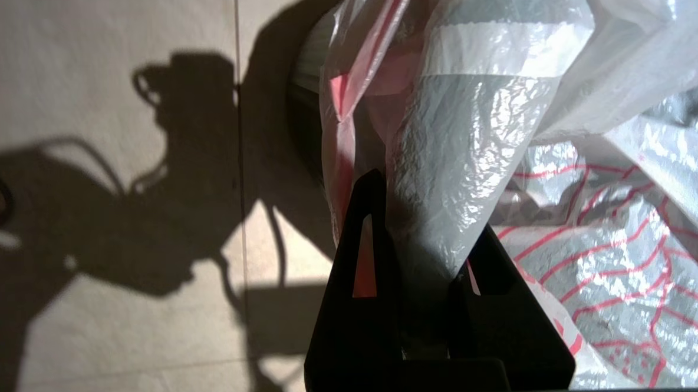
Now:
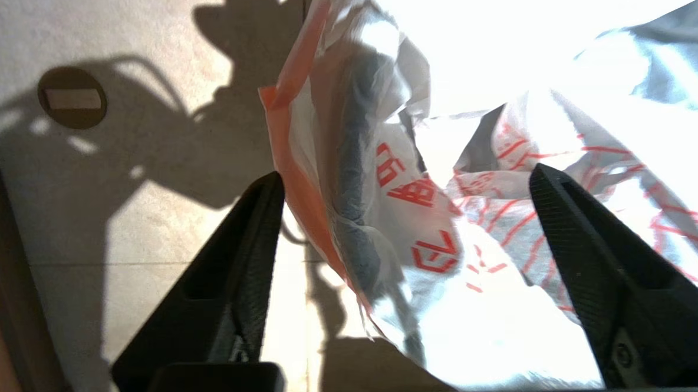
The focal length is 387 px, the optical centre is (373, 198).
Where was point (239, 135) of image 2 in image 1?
[170, 230]
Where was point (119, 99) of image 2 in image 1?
[29, 198]
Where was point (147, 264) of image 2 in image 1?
[56, 383]
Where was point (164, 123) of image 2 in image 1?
[84, 223]
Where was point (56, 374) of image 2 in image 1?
out of view
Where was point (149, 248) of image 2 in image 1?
[59, 363]
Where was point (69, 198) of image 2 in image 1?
out of view
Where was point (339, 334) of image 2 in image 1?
out of view
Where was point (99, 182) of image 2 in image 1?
out of view
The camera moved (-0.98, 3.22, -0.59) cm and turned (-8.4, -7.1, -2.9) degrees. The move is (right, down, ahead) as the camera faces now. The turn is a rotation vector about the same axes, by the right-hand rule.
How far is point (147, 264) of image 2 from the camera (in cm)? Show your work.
Same point in image 1: (56, 383)
Lens distortion: small
With the camera's turn undone = (56, 383) rotated by (8.4, 7.1, 2.9) degrees = (136, 293)
Parallax in y = 293 - 264 = 29 px
Pixels from centre = 293 - 198 = 95 px
Depth = (focal length * move down - pixels from centre * move ahead) / parallax = (387 * 3.22 - 95 * (-0.59)) / 29 = (1246.14 - (-56.05)) / 29 = 1302.19 / 29 = 44.9 cm
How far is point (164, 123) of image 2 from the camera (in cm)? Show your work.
Same point in image 1: (84, 223)
Lens distortion: small
With the camera's turn undone = (84, 223) rotated by (8.4, 7.1, 2.9) degrees = (152, 154)
Parallax in y = 154 - 123 = 31 px
Pixels from centre = 154 - 198 = -44 px
Depth = (focal length * move down - pixels from centre * move ahead) / parallax = (387 * 3.22 - (-44) * (-0.59)) / 31 = (1246.14 - 25.96) / 31 = 1220.18 / 31 = 39.4 cm
